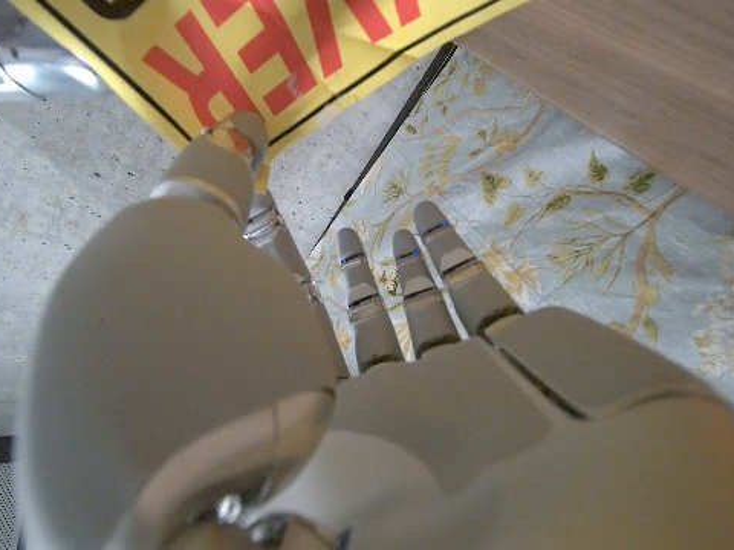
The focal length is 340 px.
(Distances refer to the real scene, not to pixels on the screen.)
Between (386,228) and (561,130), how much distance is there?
0.309 metres

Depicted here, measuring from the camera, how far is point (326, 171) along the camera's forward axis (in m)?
0.855

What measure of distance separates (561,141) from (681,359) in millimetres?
281

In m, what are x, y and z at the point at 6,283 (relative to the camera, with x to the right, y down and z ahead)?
(-0.791, 0.017, 0.680)

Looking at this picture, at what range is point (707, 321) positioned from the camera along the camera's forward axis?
35.3 cm

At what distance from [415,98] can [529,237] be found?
0.373m

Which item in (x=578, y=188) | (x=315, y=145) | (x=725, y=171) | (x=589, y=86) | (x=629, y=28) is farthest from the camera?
(x=315, y=145)

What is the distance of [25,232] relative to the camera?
63.3 cm

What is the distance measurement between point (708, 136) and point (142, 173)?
0.824 meters

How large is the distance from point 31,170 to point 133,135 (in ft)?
0.617

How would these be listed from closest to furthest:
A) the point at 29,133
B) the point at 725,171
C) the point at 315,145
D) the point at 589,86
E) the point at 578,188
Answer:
the point at 725,171 → the point at 589,86 → the point at 578,188 → the point at 29,133 → the point at 315,145

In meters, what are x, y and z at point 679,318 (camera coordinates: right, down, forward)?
(0.309, 0.040, 0.367)

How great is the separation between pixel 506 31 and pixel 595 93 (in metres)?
0.125

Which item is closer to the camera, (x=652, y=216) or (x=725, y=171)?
(x=725, y=171)

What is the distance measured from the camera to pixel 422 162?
656 mm

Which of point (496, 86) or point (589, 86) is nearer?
point (589, 86)

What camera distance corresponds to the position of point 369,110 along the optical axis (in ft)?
2.599

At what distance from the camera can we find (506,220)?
20.40 inches

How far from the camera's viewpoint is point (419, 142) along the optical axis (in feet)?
2.202

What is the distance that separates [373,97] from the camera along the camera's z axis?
773mm

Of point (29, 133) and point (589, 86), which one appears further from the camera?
point (29, 133)

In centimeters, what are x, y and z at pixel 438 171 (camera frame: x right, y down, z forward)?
(12.4, -16.9, 62.7)

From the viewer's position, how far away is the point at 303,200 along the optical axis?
2.900 feet
